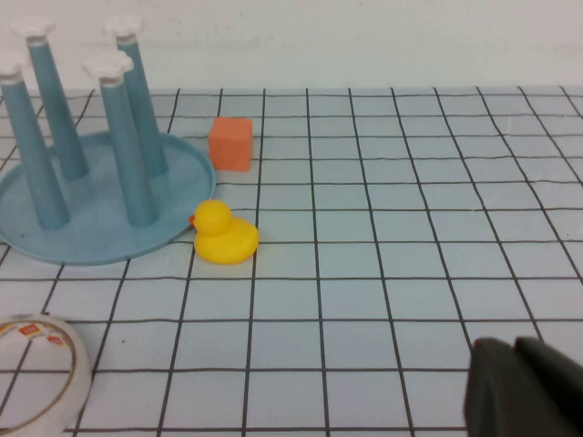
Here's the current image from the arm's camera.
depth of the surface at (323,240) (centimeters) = 39.9
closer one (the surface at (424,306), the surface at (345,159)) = surface at (424,306)
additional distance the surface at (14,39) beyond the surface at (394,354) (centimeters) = 18.9
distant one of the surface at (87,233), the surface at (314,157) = surface at (314,157)
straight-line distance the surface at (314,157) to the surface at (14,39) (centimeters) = 30.6
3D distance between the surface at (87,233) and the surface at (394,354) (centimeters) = 22.7
